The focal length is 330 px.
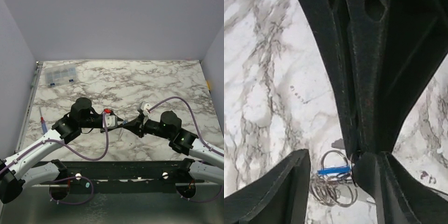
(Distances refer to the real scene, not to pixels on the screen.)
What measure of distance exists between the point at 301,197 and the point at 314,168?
0.952 feet

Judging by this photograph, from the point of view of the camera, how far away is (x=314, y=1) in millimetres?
132

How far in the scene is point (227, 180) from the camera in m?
0.459

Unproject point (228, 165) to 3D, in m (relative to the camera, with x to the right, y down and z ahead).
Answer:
(-0.151, 0.076, 0.469)

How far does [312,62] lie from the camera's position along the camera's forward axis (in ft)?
1.629

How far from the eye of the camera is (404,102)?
0.168 metres

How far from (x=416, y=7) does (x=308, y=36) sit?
392 millimetres

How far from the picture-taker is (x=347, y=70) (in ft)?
0.471

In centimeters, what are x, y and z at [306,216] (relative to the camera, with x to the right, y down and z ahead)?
(-3.4, 12.5, 39.2)

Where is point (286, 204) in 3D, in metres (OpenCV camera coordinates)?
(-0.016, 0.030, 0.107)

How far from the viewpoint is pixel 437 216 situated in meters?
0.076

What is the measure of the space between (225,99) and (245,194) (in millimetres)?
461

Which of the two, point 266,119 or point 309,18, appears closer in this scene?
point 309,18

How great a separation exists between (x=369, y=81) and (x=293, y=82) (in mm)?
363

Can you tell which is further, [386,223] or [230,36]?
[230,36]

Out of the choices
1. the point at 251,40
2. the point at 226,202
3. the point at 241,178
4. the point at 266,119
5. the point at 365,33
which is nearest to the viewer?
the point at 226,202

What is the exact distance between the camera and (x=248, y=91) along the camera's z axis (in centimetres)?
51.9

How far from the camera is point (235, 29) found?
60.1 cm

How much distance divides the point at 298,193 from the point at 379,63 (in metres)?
0.060

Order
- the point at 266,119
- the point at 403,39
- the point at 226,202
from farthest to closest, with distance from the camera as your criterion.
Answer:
the point at 266,119 > the point at 403,39 > the point at 226,202

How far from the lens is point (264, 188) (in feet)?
0.332

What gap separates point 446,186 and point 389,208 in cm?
27.2

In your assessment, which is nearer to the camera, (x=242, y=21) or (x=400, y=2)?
(x=400, y=2)
